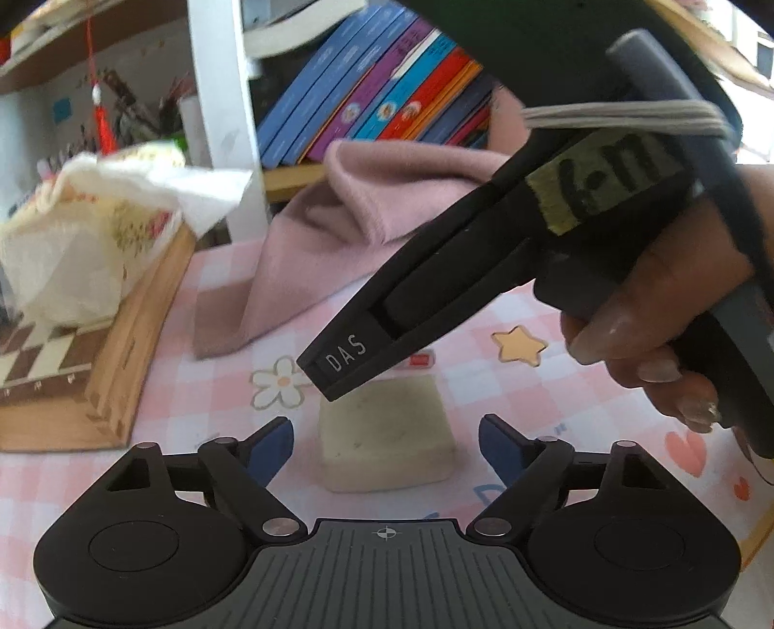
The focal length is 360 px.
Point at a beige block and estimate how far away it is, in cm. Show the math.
Location: (385, 435)
Endpoints: (320, 441), (449, 427)
Span in the image = sqrt((449 - 320)^2 + (441 - 427)^2) = 130 px
Physical span: about 5.2 cm
Depth = focal length * physical span / span in the image = 360 * 5.2 / 130 = 14.4 cm
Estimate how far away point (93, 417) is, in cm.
13.6
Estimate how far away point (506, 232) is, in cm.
6.8
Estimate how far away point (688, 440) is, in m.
0.152
